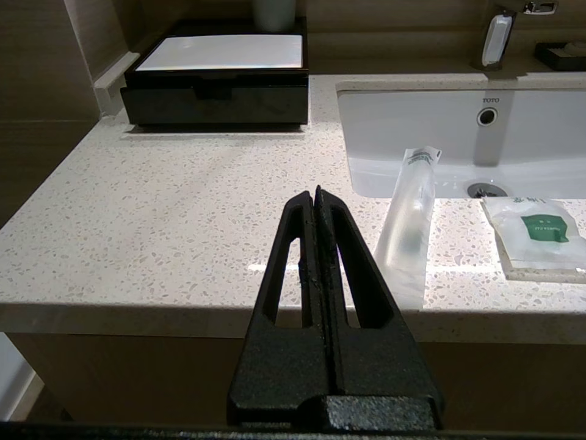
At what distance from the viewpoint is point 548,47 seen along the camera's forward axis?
648 millimetres

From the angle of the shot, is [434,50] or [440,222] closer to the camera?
[440,222]

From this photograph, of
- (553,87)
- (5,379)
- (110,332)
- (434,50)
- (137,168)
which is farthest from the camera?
(434,50)

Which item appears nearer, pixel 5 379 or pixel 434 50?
pixel 5 379

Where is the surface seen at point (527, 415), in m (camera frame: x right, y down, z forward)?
(0.219, 0.183, 0.372)

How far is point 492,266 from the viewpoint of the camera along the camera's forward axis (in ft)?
0.993

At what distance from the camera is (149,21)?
0.665m

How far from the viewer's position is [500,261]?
0.306m

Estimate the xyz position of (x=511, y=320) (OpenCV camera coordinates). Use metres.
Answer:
(0.151, 0.070, 0.276)

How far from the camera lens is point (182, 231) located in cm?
33.8

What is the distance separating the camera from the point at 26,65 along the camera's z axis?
0.473 m

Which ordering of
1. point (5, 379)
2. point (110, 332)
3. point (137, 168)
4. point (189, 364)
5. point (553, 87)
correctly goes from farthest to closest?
point (553, 87), point (5, 379), point (137, 168), point (189, 364), point (110, 332)

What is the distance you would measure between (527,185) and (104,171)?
2.025 ft

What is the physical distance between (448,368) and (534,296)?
0.291 ft

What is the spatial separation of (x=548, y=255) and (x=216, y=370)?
10.79 inches

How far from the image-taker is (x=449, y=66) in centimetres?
63.6

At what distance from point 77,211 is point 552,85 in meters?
0.659

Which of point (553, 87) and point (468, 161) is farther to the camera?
point (468, 161)

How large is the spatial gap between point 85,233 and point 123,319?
0.096 m

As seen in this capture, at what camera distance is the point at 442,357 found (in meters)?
0.309

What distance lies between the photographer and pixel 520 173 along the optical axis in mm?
662

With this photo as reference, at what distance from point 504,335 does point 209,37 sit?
51.5 centimetres

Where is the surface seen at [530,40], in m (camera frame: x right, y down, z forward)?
(0.393, -0.297, 0.668)
